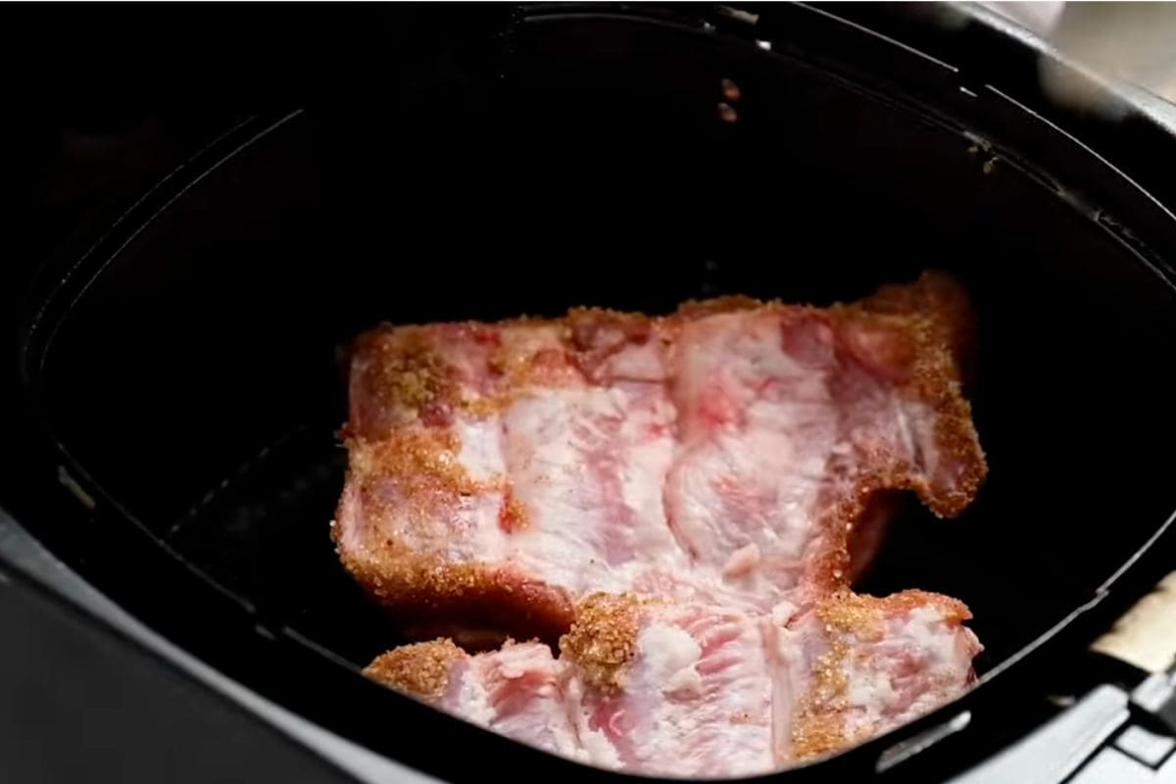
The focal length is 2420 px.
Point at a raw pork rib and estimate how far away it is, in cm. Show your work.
Location: (643, 454)
Endpoints: (342, 501), (968, 407)
Apparent span = sqrt((968 - 342)^2 + (501 - 407)^2) = 633 px
Physical span ≈ 13.5 cm
Distance = focal length * physical span / apparent span = 2420 * 13.5 / 633 = 51.6 cm
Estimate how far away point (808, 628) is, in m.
0.474
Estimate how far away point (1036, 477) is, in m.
0.524
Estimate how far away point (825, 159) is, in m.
0.530
